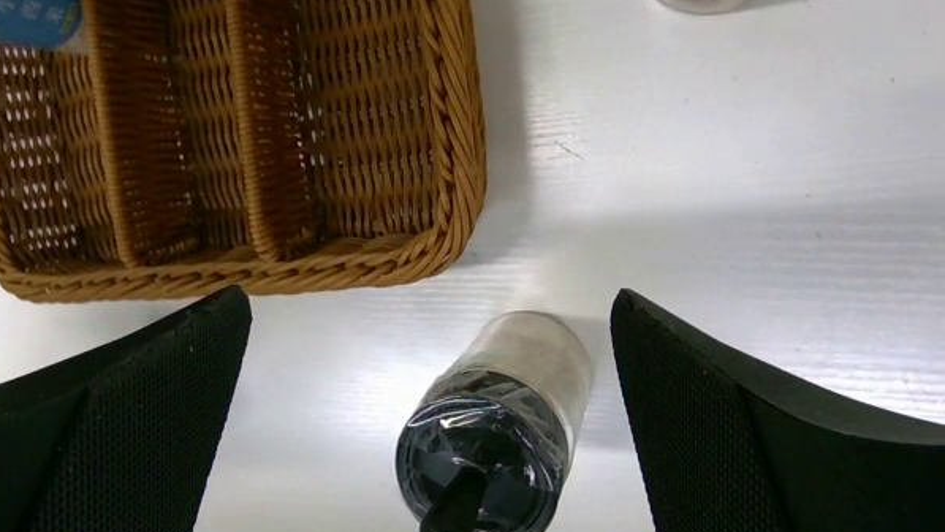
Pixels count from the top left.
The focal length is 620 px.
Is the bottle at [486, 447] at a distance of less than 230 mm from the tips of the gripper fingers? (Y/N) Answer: Y
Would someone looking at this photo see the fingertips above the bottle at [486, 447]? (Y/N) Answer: Y
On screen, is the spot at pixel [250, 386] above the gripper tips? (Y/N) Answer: N
